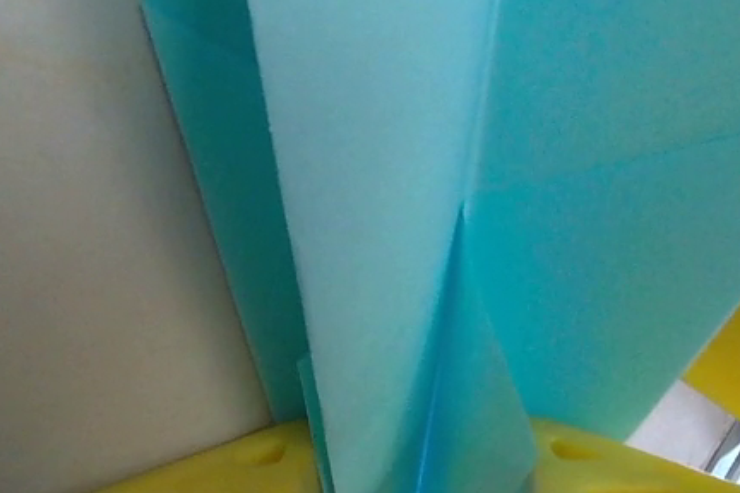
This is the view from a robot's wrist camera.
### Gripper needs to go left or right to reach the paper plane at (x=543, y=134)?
It's right for the paper plane at (x=543, y=134).

